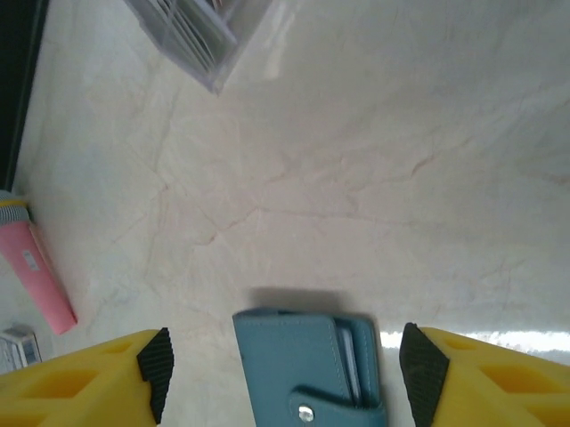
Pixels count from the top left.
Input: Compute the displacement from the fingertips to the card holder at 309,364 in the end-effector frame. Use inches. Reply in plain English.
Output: 0.5 in right, 3.2 in down and 2.5 in forward from the fingertips.
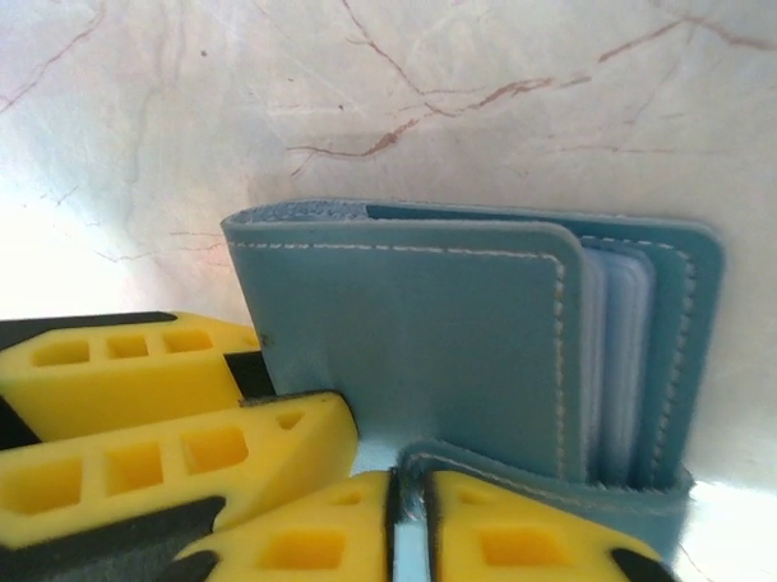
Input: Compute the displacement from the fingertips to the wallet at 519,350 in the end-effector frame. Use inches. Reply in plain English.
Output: 0.6 in right, 1.3 in up and 0.1 in back from the fingertips.
